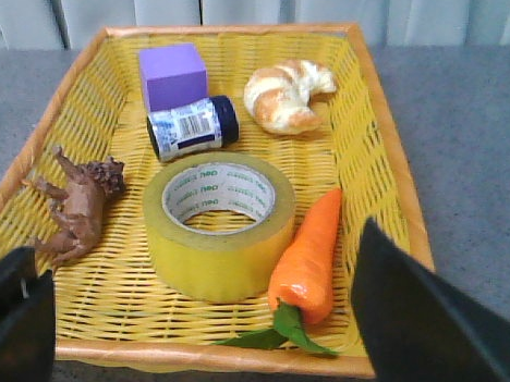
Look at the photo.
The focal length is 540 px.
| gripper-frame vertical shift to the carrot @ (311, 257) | Down: 0.126 meters. |
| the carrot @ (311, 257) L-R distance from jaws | Right: 0.075 meters. |
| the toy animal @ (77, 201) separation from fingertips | 0.314 meters. |
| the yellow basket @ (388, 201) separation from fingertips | 0.289 meters. |
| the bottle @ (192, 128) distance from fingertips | 0.366 meters. |
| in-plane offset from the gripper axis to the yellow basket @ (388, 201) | Right: 0.133 meters, then down: 0.103 meters. |
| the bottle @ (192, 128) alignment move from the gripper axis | Left: 0.002 meters, then down: 0.093 meters. |
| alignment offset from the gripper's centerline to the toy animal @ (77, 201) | Left: 0.091 meters, then down: 0.125 meters. |
